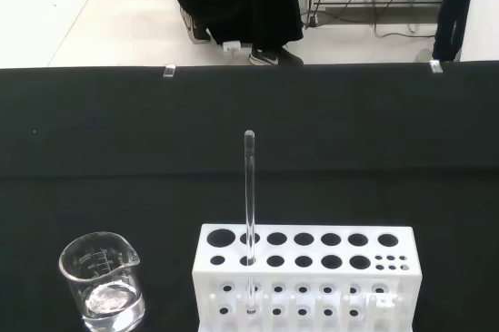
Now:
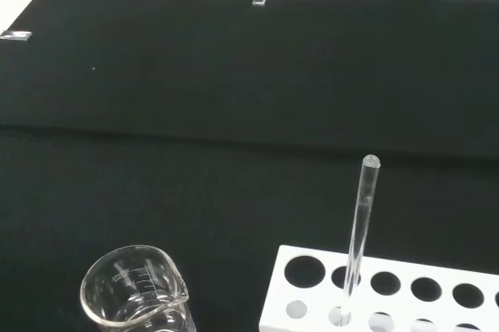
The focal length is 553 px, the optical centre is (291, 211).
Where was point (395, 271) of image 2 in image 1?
[283, 231]
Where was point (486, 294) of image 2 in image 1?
[342, 237]
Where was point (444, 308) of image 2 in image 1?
[316, 248]
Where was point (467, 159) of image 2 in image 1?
[335, 170]
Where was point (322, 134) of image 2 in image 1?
[227, 163]
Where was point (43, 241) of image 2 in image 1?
[10, 256]
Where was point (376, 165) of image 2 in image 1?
[252, 134]
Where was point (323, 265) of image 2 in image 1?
[233, 233]
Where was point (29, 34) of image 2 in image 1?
out of view
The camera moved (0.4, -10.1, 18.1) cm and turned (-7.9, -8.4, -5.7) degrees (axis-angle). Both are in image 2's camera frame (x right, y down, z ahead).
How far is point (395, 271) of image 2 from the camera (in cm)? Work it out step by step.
Same point in image 1: (283, 231)
Lens distortion: small
With the camera's turn undone = (283, 231) rotated by (7.9, 8.4, 5.7) degrees = (367, 158)
Parallax in y = 158 - 271 = -113 px
Pixels from centre = 158 - 211 = -53 px
Depth = (focal length * move down - pixels from centre * move ahead) / parallax = (553 * (-10.1) - (-53) * 18.1) / (-113) = (-5585.3 - (-959.3)) / (-113) = -4626 / (-113) = 40.9 cm
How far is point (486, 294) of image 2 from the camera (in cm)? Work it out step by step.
Same point in image 1: (342, 237)
Lens distortion: small
With the camera's turn undone = (342, 237) rotated by (7.9, 8.4, 5.7) degrees = (427, 169)
Parallax in y = 169 - 294 = -125 px
Pixels from centre = 169 - 211 = -42 px
Depth = (focal length * move down - pixels from centre * move ahead) / parallax = (553 * (-10.1) - (-42) * 18.1) / (-125) = (-5585.3 - (-760.2)) / (-125) = -4825.1 / (-125) = 38.6 cm
